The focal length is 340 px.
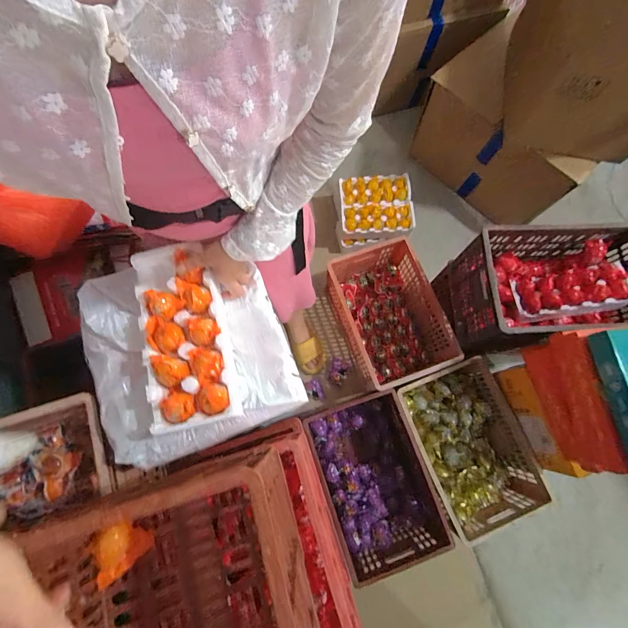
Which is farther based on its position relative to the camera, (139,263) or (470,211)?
(470,211)

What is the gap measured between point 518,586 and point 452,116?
72.52 inches

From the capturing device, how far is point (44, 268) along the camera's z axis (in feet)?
3.54

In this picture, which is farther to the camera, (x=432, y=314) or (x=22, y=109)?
(x=432, y=314)

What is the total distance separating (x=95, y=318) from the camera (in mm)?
562

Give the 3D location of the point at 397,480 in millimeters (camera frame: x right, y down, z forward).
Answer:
(277, 552, 1115)

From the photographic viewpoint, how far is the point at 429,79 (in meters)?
1.27

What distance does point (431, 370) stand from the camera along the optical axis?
42.15 inches

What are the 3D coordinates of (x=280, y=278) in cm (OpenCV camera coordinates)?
(-7.8, -8.2, 78.1)

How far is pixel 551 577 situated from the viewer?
118.4 cm

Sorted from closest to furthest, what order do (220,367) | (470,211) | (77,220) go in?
(220,367) < (77,220) < (470,211)

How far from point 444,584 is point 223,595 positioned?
1.03 meters

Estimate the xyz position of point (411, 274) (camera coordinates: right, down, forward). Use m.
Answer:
(0.363, -0.147, 1.252)

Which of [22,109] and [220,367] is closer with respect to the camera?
[22,109]

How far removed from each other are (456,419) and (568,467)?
1.067ft

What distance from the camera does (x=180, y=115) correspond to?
231 millimetres

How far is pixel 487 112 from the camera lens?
133.2 cm

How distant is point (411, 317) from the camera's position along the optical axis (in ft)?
4.30

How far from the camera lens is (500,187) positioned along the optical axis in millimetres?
1353

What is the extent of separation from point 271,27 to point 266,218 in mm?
262

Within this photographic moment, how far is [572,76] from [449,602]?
1732 millimetres

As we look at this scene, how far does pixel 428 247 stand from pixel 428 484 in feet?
3.30

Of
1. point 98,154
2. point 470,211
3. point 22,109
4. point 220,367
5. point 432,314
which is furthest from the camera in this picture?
point 470,211
